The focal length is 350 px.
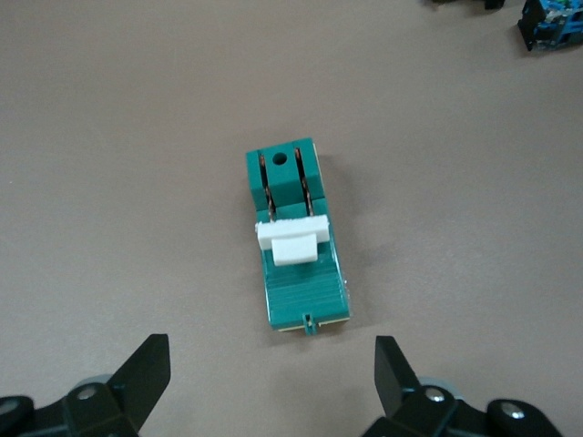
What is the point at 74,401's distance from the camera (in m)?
0.102

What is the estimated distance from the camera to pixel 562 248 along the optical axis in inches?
8.12

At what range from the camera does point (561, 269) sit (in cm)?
20.2

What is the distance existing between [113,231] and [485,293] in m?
0.254

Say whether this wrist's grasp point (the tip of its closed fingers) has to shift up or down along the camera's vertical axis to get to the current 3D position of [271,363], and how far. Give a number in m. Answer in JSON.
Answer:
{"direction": "down", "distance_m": 0.020}

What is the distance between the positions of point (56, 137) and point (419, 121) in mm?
308

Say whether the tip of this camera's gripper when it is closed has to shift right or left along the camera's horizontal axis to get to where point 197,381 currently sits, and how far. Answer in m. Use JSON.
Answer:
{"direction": "left", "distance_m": 0.047}

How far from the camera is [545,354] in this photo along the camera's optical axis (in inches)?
7.30

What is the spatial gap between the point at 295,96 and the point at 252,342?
0.628ft

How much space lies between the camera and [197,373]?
21.0 cm

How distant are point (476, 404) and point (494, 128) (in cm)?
17.9

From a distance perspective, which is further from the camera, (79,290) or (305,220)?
(79,290)

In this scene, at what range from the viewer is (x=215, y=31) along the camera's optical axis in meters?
0.337

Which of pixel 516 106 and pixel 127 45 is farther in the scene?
pixel 127 45

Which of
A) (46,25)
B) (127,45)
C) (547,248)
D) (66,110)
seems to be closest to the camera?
(547,248)

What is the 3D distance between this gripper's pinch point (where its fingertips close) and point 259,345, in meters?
0.050

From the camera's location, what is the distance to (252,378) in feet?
0.670

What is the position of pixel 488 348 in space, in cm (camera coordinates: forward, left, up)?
(19.1, -10.6, -6.9)

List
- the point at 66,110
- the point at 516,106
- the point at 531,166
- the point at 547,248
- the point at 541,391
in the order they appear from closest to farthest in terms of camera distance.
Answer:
1. the point at 541,391
2. the point at 547,248
3. the point at 531,166
4. the point at 516,106
5. the point at 66,110

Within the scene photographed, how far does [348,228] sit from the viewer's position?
233 mm

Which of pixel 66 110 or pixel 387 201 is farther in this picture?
pixel 66 110

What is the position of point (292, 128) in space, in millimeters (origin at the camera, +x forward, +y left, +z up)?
(274, 1, 73)

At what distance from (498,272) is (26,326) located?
309mm

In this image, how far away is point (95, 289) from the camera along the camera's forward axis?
0.244 meters

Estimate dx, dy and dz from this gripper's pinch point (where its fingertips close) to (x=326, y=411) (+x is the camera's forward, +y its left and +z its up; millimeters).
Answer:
(27, -28, -41)

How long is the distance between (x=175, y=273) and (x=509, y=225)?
218mm

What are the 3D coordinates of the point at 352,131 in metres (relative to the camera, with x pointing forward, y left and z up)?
(0.264, -0.044, 0.068)
